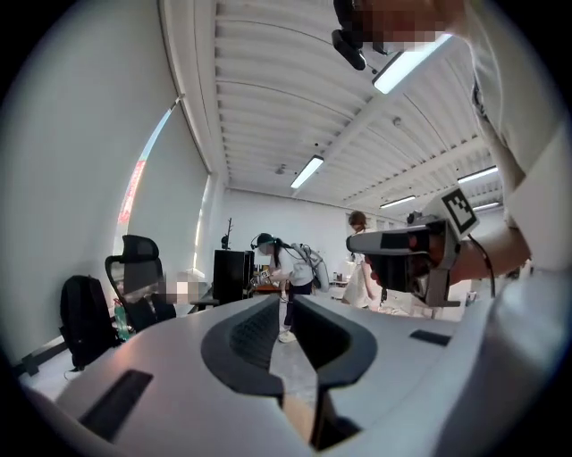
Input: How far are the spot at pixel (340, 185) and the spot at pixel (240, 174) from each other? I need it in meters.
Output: 2.845 m
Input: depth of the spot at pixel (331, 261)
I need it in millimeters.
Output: 4569 mm
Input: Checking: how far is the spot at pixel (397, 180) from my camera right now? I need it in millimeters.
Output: 2796 mm
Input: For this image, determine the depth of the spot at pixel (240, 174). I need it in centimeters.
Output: 344.0 cm
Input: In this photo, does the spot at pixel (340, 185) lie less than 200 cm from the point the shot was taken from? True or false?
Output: false
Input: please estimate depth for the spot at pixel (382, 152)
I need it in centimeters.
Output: 213.9 cm
